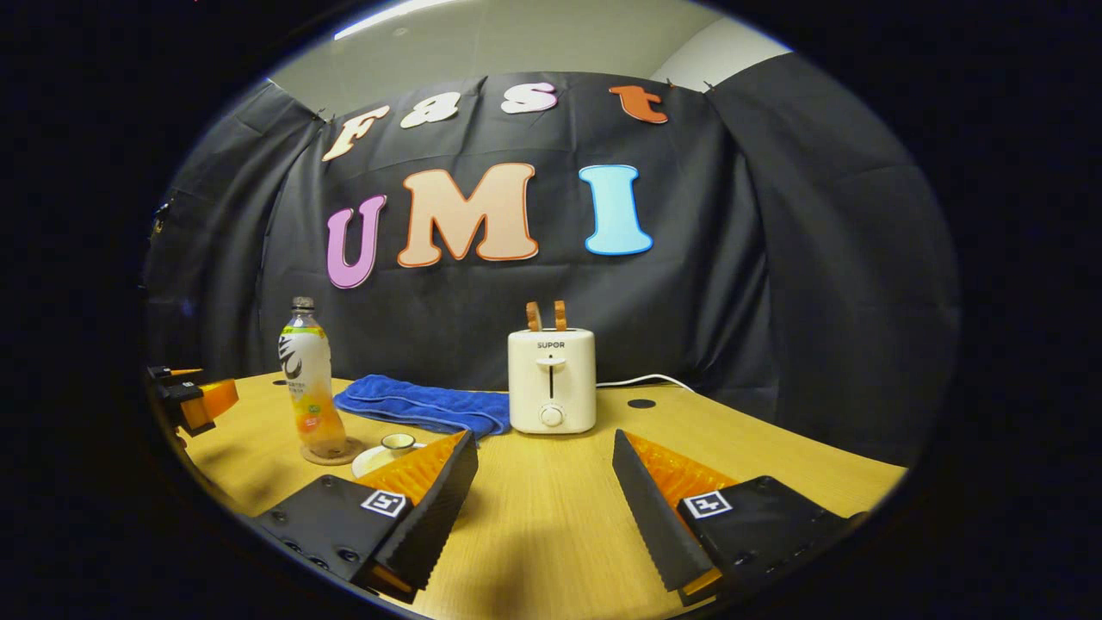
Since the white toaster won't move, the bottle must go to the right in the image to meet it.
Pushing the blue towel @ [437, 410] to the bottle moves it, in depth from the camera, closer
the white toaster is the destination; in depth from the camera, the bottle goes farther
